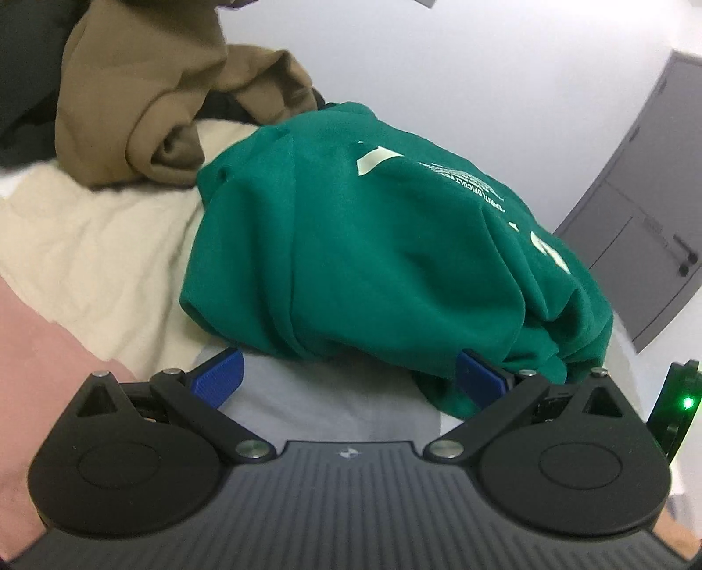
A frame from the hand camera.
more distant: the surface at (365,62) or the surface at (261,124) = surface at (365,62)
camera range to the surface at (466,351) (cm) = 13.8
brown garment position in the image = (145,97)
